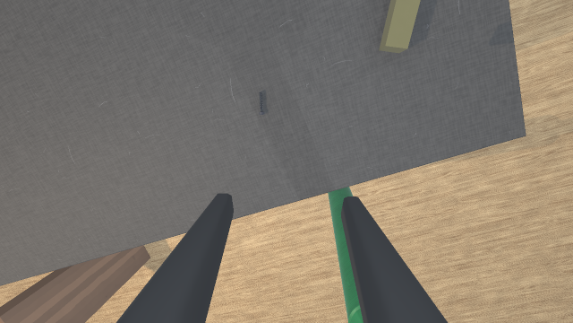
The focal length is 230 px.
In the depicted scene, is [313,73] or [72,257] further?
[72,257]

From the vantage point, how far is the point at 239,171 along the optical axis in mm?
365

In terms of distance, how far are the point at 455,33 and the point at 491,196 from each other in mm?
1201

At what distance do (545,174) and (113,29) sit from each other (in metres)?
1.65

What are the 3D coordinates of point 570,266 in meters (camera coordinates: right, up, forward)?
(1.440, -0.529, 1.178)

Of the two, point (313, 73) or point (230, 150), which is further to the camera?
point (230, 150)

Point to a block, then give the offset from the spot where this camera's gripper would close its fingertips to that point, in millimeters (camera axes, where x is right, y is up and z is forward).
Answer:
(398, 25), offset (128, 179, 141)

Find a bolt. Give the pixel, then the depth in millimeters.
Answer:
[260,101], 327 millimeters

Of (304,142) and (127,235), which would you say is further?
(127,235)

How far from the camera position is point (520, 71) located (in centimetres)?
98.2

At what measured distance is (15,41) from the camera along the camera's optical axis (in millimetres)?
349

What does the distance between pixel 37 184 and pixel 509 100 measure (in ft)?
2.46

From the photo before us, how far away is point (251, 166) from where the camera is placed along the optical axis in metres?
0.36

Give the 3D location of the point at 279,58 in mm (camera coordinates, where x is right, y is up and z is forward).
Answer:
(-9, 139, 315)

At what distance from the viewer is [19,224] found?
1.452 ft

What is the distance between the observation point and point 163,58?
33.2 cm

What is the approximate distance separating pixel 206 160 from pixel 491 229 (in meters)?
1.46

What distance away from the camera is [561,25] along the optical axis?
926 mm

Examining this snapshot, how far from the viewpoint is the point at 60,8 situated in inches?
12.98
